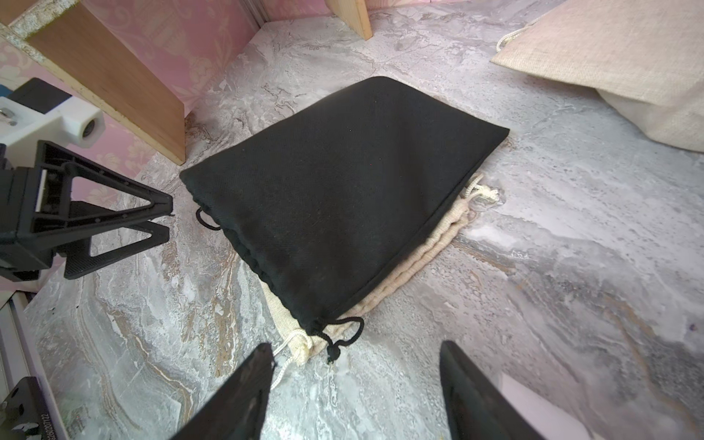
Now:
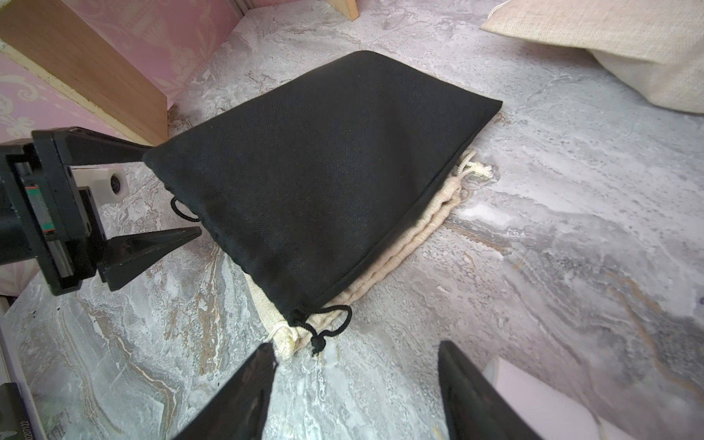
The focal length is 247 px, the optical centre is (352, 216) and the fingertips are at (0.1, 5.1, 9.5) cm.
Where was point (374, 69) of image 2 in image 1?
[390, 95]
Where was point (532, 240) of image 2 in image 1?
[535, 262]
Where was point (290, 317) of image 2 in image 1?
[309, 327]
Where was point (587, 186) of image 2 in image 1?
[588, 213]
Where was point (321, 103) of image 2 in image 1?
[339, 125]
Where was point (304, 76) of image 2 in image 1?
[325, 100]
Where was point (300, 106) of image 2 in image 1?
[319, 127]
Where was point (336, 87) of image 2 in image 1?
[352, 110]
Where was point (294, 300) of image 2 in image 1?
[314, 311]
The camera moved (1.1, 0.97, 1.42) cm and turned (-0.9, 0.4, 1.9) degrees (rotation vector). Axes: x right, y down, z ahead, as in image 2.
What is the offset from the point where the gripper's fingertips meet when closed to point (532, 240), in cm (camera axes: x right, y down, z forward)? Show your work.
Same point in image 1: (535, 262)
Lens distortion: small, but non-square pixels can throw off triangulation
Depth by eye ≈ 18.3 cm
Right of the camera = (x − centre x) × depth / focal length = (532 − 352) × 18.3 / 247 = 13.3 cm
Down from the camera = (y − centre y) × depth / focal length = (240 − 216) × 18.3 / 247 = 1.8 cm
From the fingertips = (right, down, depth) − fingertips = (13.3, 1.8, 18.3) − (0.1, 5.1, 9.5) = (13.2, -3.3, 8.8) cm
Between the fingers? no
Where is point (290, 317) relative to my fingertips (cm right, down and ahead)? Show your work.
Same point in image 1: (309, 327)
Lens distortion: small
Corrected for the turn = (309, 327) rotated by (0.9, -0.4, -1.9) degrees = (311, 324)
Shift in x = 311 − 290 = 21 px
Pixels from centre = 311 − 352 = -41 px
Depth = (focal length × move right − pixels from centre × move ahead) / shift = (247 × 1.1 − (-41) × 1.42) / 21 = (271.7 − (-58.22)) / 21 = 329.92 / 21 = 15.7 cm
Right of the camera ≈ -3.9 cm
Down from the camera ≈ 6.0 cm
From the fingertips = (right, down, depth) − fingertips = (-3.9, 6.0, 15.7) − (0.1, 5.1, 9.5) = (-4.0, 0.9, 6.2) cm
Between the fingers? no
